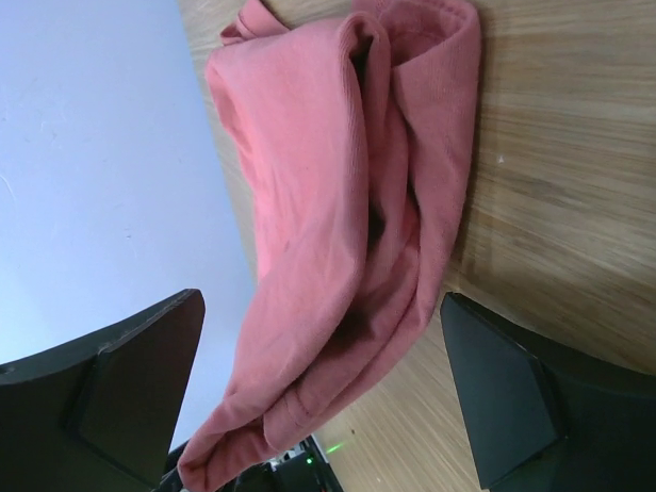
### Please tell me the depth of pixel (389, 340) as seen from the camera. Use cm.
15.7 cm, roughly.

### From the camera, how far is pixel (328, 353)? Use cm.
Roughly 16.8 cm.

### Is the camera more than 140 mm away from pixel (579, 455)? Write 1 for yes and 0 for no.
0

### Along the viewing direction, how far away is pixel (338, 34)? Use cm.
Close to 12.5 cm.

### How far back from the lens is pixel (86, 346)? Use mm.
That's 89 mm.

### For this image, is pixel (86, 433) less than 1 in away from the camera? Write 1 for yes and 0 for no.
0

